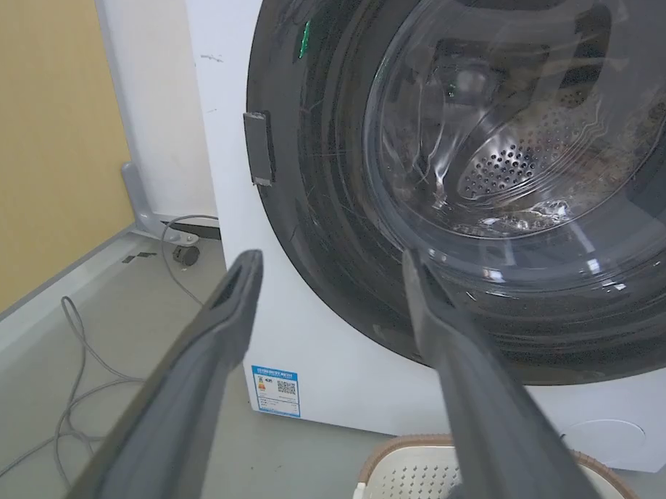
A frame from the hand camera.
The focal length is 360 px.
Question: Does the camera see the washing machine door at column 314, row 226 at a greater distance than the point at column 82, row 288? Write 1 for yes and 0 for no.
Answer: 0

Question: What's the length of the vector from the washing machine door at column 314, row 226 to the point at column 82, row 288? Use centimetres. Leave out the unit.
Answer: 84.2

Question: Distance of the point at column 150, row 111 from the lens? Use centimetres. Leave out the unit.
Answer: 90.2

Question: distance the point at column 499, row 333 and the point at column 593, row 328
Use centimetres. Leave out the unit.
Answer: 8.6

Question: I want to know how far the point at column 377, row 177 is from the camera. Use centimetres. Leave out the unit.
Answer: 34.3

Question: please estimate depth for the point at column 593, row 328
Use centimetres. Leave out the unit.
Answer: 33.3

Question: Of the point at column 84, row 30 and the point at column 640, row 237, which sits deeper in the scene?
Answer: point at column 84, row 30

Question: How far away from the viewer does the point at column 499, row 333 sit? Use centimetres. Leave out the unit.
Answer: 35.8

